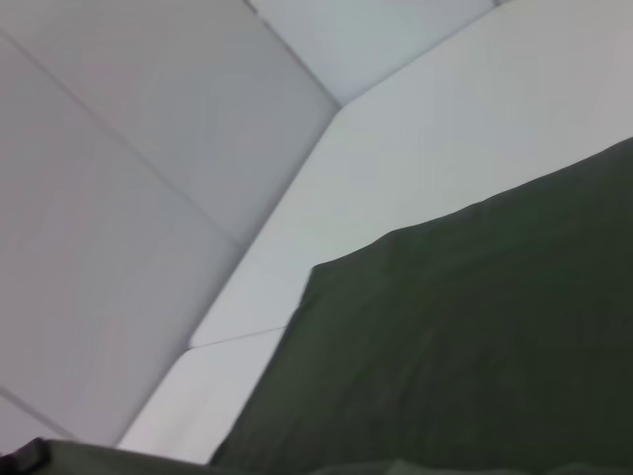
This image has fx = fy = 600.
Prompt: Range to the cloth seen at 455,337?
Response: about 458 mm

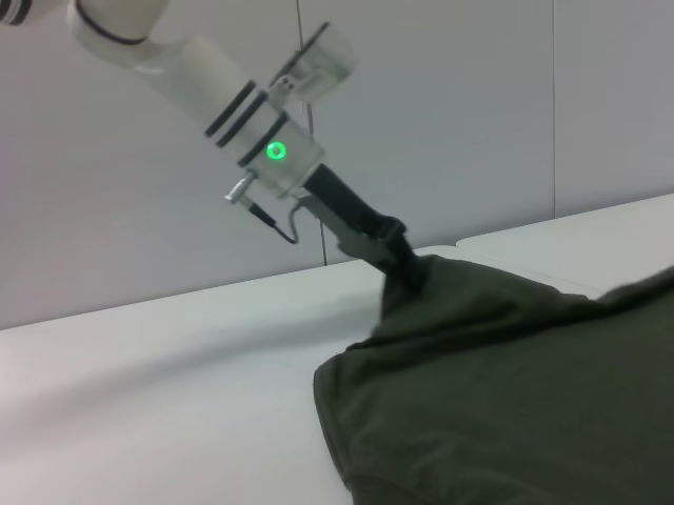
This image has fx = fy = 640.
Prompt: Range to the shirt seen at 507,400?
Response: about 438 mm

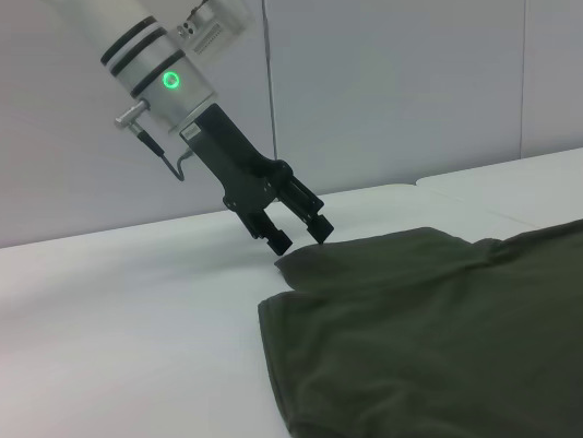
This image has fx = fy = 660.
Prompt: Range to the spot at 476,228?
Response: about 683 mm

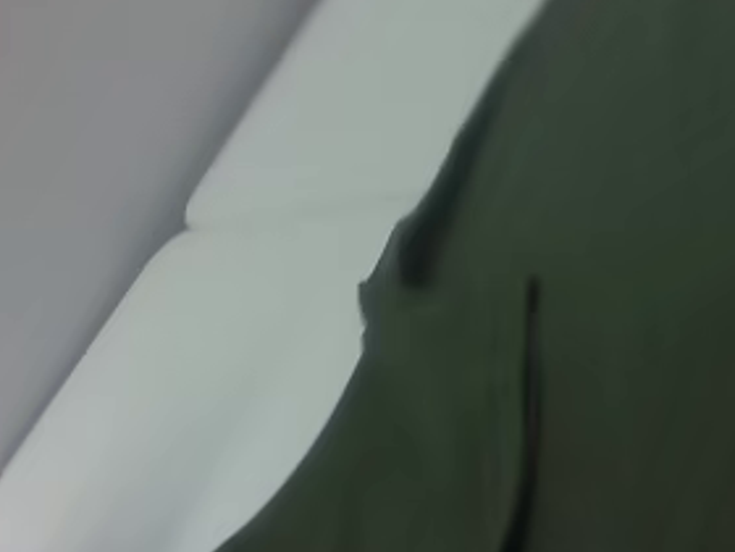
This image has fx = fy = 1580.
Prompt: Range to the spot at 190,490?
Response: about 737 mm

